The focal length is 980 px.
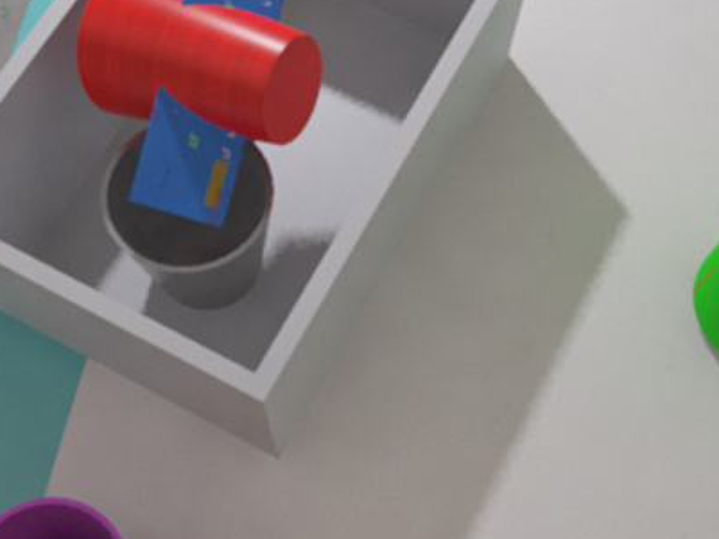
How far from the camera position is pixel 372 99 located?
0.625 meters

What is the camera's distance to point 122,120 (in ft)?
2.010

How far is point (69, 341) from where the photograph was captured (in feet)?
1.773

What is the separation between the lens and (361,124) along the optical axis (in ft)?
2.026

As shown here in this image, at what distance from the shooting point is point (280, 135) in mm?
472

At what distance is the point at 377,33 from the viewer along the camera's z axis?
645 mm

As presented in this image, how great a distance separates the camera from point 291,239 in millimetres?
586

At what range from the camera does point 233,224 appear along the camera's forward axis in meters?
0.584
